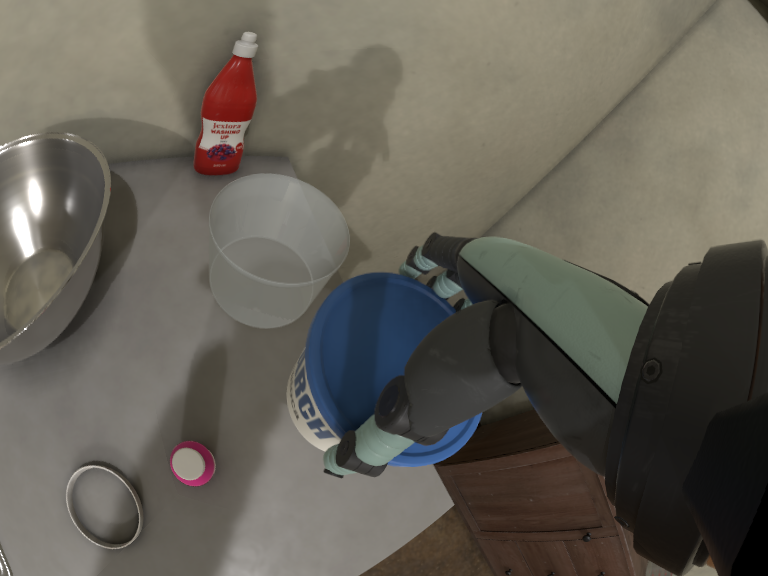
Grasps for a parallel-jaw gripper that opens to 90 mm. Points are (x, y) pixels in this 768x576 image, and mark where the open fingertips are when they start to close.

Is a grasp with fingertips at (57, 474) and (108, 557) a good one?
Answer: No

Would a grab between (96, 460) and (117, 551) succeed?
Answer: Yes

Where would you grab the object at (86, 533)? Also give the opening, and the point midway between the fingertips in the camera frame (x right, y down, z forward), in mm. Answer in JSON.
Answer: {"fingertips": [[86, 461], [128, 549]], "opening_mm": 90, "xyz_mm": [-253, 198, 140]}

